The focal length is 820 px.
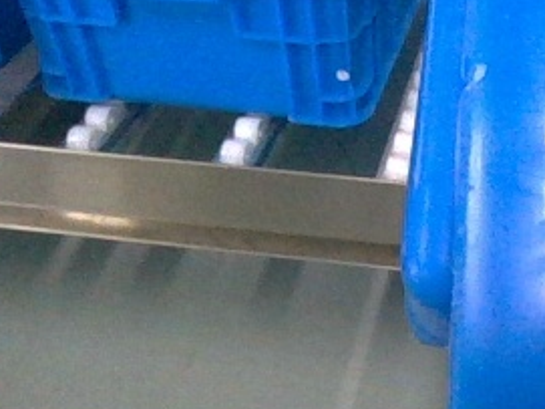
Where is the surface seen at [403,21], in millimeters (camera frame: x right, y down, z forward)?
(129, -178, 805)

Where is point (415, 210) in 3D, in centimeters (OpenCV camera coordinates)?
(1.6, 0.1, 9.1)

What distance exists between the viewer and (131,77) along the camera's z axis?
2.584 ft

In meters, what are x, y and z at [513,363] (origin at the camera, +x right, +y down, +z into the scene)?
(0.019, 0.013, 0.063)

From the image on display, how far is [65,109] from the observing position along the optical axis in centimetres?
85.9

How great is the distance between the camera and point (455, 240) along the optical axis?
69mm

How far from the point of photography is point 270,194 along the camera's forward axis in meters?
0.714

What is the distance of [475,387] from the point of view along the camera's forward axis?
6.3 centimetres

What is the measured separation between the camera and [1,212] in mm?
840

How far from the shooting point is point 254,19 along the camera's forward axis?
672 mm

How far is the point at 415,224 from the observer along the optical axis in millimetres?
91

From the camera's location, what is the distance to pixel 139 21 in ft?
2.398
